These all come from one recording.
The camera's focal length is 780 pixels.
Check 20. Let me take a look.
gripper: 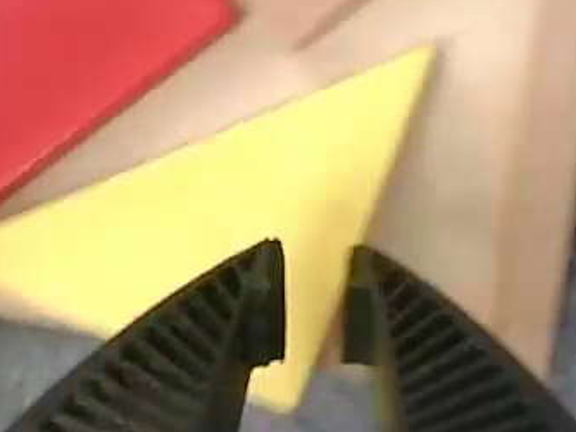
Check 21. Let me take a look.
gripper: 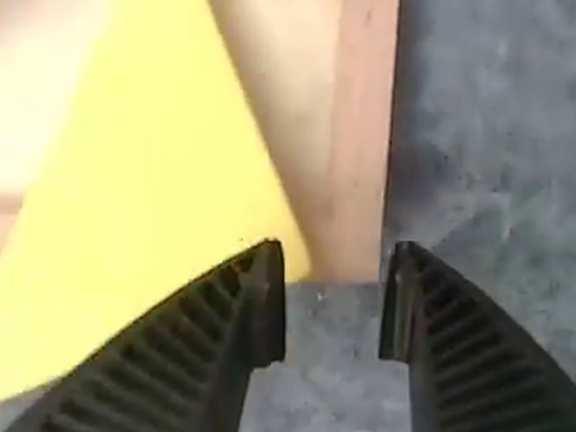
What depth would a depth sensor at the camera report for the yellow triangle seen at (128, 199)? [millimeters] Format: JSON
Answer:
{"value_mm": 146}
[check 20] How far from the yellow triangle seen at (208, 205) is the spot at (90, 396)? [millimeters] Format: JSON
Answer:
{"value_mm": 59}
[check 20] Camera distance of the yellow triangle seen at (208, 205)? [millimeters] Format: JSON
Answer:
{"value_mm": 149}
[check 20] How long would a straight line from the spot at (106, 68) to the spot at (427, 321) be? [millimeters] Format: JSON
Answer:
{"value_mm": 78}
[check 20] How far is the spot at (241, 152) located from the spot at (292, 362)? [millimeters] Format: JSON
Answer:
{"value_mm": 39}
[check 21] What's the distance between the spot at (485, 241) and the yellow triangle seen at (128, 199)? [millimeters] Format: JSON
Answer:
{"value_mm": 68}
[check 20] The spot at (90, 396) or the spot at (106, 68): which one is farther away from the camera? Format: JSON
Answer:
{"value": "spot at (106, 68)"}
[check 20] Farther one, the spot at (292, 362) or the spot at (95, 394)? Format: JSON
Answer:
{"value": "spot at (292, 362)"}
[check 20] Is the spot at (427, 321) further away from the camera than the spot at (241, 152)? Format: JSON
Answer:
{"value": false}
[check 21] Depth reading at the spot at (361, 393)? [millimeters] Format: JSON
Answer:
{"value_mm": 158}
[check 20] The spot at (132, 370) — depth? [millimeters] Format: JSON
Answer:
{"value_mm": 98}
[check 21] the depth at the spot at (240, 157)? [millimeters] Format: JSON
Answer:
{"value_mm": 144}
